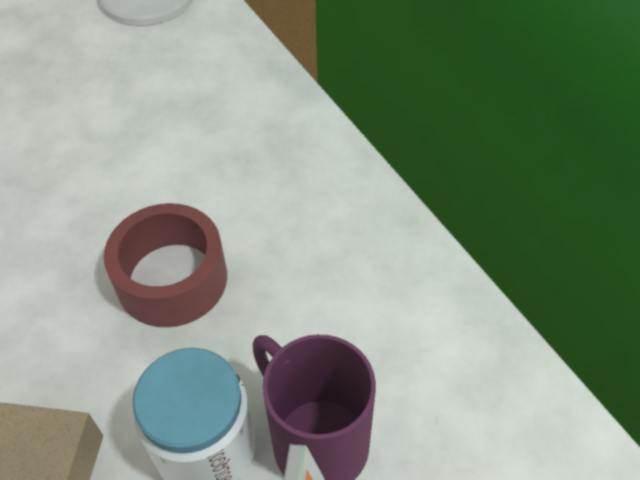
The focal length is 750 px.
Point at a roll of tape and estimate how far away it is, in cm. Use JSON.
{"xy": [155, 236], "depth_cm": 68.0}
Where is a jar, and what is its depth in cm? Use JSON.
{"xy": [194, 417], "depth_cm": 49.3}
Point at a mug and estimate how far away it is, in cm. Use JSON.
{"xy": [318, 401], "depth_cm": 59.9}
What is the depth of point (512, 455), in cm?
57.5
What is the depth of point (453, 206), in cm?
115.1
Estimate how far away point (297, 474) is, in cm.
34.5
